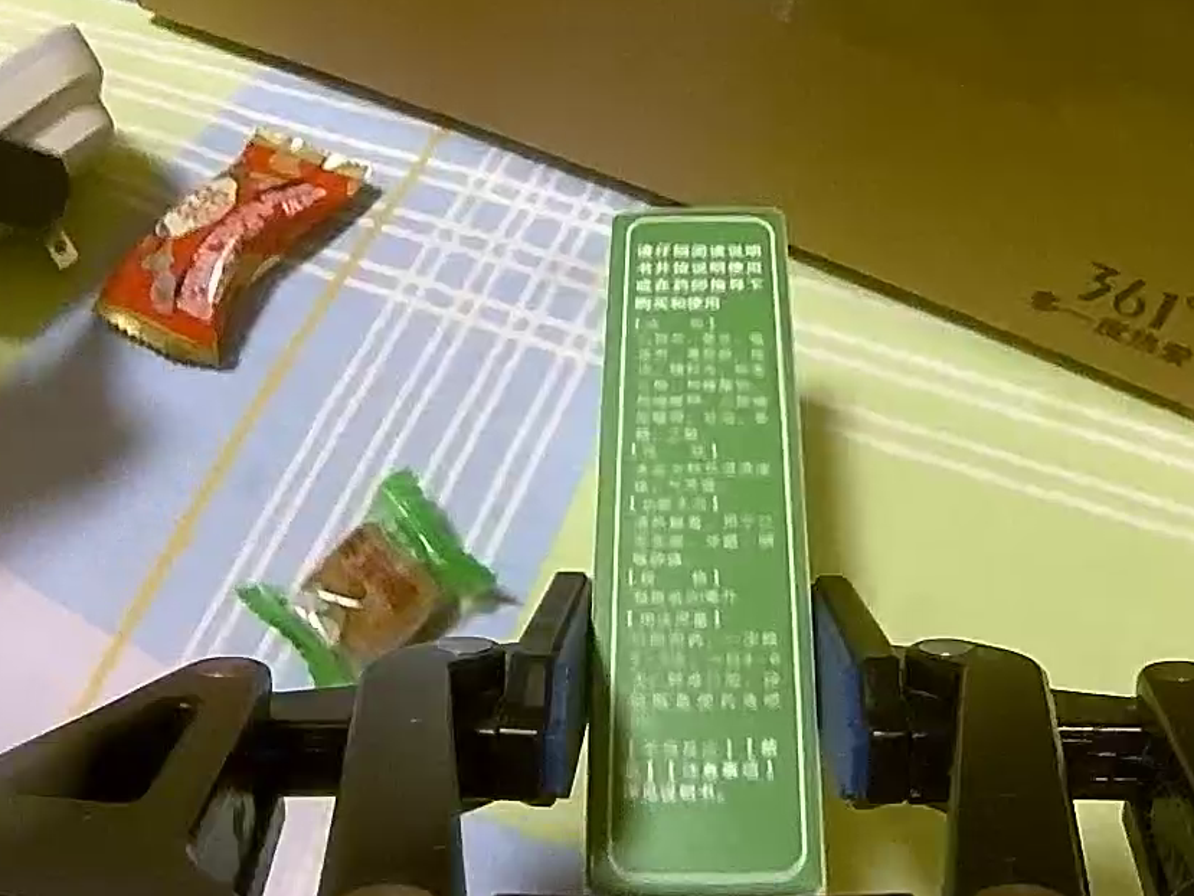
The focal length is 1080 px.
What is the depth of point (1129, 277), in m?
0.20
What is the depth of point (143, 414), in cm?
22.7
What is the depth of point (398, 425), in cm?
22.8
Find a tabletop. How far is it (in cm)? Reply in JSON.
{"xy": [1066, 514], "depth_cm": 21.6}
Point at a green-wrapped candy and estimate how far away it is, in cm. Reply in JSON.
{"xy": [375, 587], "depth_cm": 19.1}
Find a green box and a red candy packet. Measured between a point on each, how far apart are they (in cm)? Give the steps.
Green box: at (702, 543), depth ≈ 13.6 cm
Red candy packet: at (231, 248), depth ≈ 23.5 cm
Gap in the image plane ≈ 11.9 cm
Depth gap = 23.5 − 13.6 = 9.9 cm
Total distance = √(gap in the image plane² + depth gap²) = √(11.9² + 9.9²) = 15.5 cm
